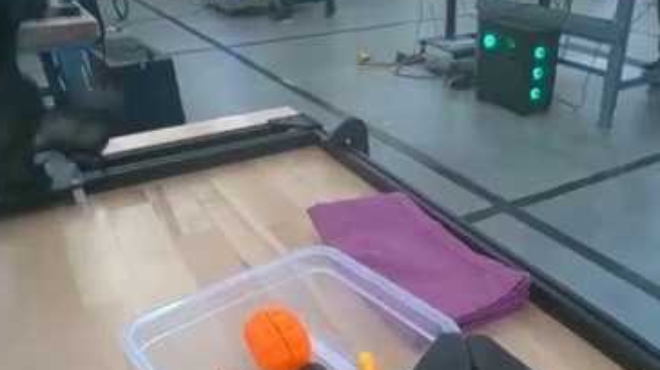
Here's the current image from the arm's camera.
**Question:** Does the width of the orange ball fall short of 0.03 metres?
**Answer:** no

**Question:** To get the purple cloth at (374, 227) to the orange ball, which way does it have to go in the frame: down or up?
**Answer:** down

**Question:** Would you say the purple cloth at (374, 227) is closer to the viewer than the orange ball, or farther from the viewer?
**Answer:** farther

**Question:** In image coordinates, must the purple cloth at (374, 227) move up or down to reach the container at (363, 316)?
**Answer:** down

